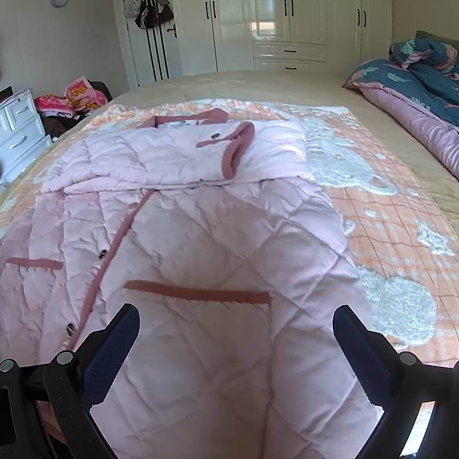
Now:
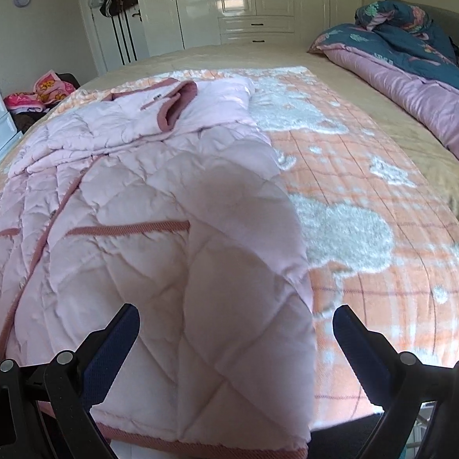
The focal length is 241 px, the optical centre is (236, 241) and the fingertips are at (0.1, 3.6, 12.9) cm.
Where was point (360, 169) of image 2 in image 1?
[409, 237]
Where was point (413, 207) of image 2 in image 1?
[451, 277]
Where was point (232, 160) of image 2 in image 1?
[306, 229]
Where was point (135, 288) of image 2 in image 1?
[221, 361]
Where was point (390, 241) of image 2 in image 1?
[434, 314]
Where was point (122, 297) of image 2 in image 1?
[207, 369]
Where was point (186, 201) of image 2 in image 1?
[262, 269]
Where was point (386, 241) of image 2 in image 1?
[430, 314]
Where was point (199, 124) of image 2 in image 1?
[262, 176]
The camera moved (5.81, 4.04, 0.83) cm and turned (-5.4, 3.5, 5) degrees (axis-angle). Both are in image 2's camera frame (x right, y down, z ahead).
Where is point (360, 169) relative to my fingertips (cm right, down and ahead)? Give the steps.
Same point in image 1: (409, 237)
Lens distortion: too large to triangulate
Estimated depth ≈ 26.3 cm
Right of the camera ≈ 15.5 cm
Down from the camera ≈ -8.9 cm
From the fingertips = (right, down, depth) - fingertips = (15.5, -8.9, 26.3) - (0.1, 3.6, 12.9) = (15.4, -12.5, 13.4) cm
Is that point where the fingertips would close? no
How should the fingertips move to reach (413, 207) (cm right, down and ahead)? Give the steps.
Same point in image 1: (451, 277)
Lens distortion: too large to triangulate
Estimated depth ≈ 21.8 cm
Right of the camera ≈ 20.1 cm
Down from the camera ≈ -3.9 cm
From the fingertips = (right, down, depth) - fingertips = (20.1, -3.9, 21.8) - (0.1, 3.6, 12.9) = (20.0, -7.5, 8.9) cm
Is that point where the fingertips would close? no
